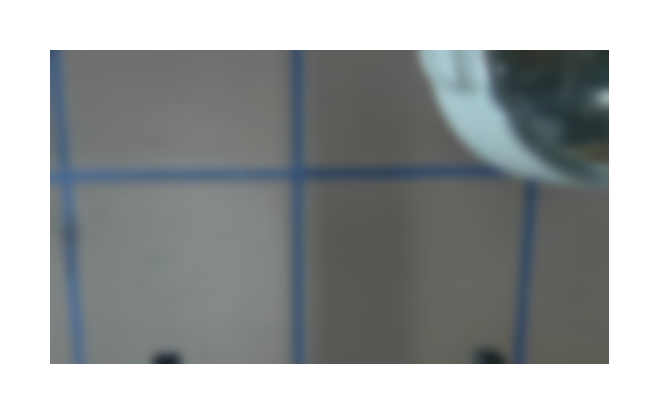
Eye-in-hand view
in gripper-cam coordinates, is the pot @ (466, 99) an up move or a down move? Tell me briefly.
In the picture, up.

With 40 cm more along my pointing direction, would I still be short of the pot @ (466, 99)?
No.

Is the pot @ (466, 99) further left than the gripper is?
No.

